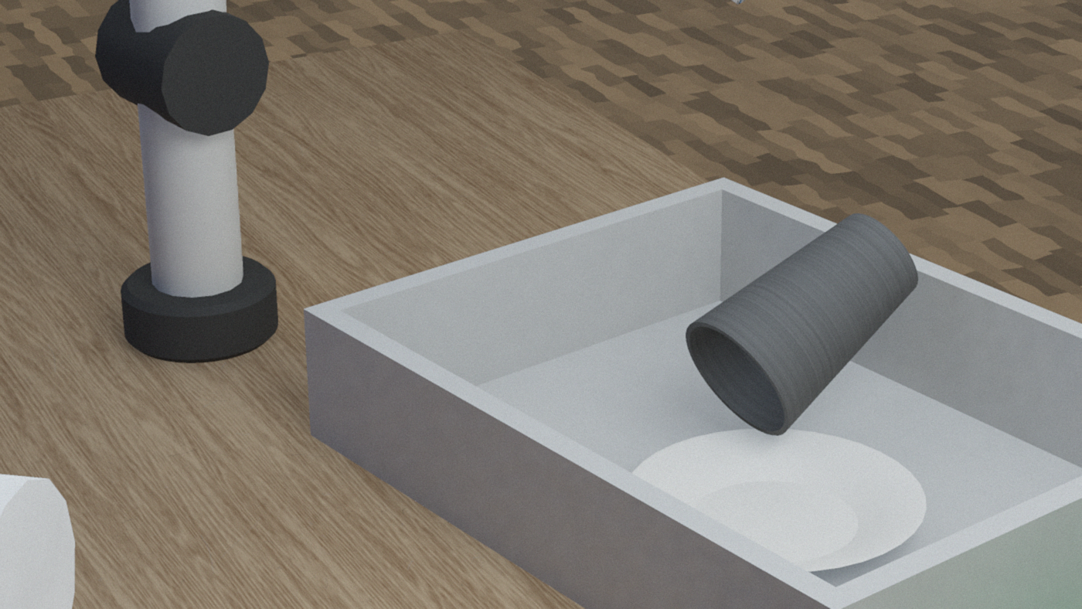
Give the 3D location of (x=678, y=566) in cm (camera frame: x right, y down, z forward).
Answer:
(6.2, 11.7, 111.0)

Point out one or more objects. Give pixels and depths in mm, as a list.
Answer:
- plate (794, 492): 1267 mm

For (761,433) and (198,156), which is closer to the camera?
(761,433)

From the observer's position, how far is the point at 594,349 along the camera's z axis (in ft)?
4.714

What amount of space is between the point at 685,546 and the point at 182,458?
13.39 inches

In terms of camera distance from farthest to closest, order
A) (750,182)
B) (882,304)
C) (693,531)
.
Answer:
(750,182) > (882,304) > (693,531)

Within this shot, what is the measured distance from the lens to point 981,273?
3.534m

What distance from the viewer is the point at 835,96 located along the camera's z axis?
423.9 cm

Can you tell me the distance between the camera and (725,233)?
1.478m

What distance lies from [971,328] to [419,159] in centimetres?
52.2

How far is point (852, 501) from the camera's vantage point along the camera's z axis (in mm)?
1255

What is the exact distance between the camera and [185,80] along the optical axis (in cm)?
136.4

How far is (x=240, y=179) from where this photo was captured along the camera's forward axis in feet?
5.584

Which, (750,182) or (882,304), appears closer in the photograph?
(882,304)

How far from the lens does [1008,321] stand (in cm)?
131.1

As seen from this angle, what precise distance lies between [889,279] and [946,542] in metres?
0.236

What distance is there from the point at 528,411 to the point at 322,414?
4.52 inches

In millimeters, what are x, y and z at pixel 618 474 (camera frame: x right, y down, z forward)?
(36, 78, 1142)
